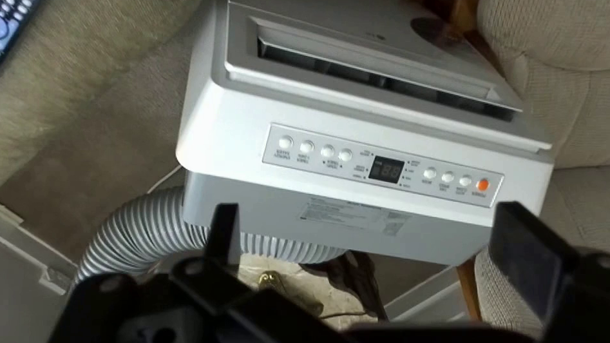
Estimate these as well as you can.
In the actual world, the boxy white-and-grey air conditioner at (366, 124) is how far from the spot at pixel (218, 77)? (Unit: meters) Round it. 0.17 m
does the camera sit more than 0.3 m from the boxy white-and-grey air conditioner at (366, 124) Yes
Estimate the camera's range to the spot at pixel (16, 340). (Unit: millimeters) 1278 mm
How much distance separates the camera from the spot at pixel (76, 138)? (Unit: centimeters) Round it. 139 cm
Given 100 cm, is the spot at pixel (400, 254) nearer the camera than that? Yes
